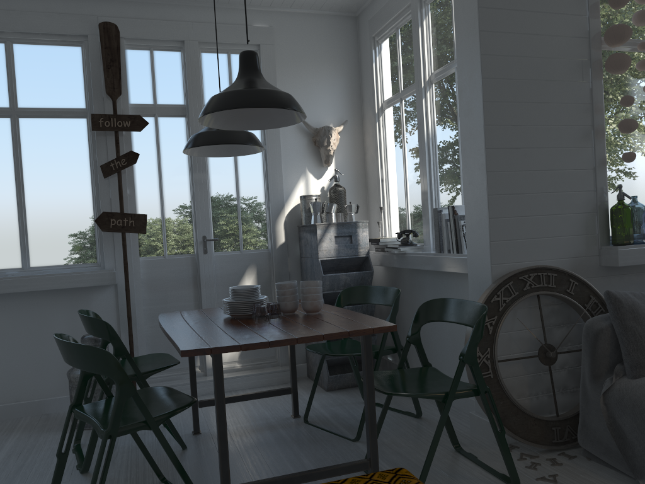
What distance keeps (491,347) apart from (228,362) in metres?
2.85

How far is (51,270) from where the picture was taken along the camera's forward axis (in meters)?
4.92

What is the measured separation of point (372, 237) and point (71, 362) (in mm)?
3601

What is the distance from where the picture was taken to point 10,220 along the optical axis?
486 cm

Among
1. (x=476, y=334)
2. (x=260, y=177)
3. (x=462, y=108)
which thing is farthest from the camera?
(x=260, y=177)

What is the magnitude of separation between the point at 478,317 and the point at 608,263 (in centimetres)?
131

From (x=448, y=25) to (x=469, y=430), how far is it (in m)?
3.00

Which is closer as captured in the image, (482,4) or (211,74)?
(482,4)

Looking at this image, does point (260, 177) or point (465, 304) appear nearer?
point (465, 304)

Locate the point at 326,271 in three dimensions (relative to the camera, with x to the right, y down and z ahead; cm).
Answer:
(4, 18, 525)

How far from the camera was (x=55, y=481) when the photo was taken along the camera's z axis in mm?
2985

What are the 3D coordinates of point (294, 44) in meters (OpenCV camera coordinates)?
(-0.28, -2.07, 5.57)

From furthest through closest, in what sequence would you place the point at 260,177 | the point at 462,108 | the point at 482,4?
the point at 260,177 > the point at 462,108 > the point at 482,4

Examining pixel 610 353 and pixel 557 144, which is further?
pixel 557 144

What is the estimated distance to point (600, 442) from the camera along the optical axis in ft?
10.6

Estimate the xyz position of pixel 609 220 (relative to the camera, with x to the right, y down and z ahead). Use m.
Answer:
(2.03, -0.22, 3.95)

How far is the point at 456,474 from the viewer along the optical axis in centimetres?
320

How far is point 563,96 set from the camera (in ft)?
12.2

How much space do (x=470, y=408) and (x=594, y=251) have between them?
1445 millimetres

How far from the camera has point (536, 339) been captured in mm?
3689

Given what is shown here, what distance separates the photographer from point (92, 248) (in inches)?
199

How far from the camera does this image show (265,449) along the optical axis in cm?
377

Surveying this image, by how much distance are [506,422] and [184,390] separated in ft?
9.66
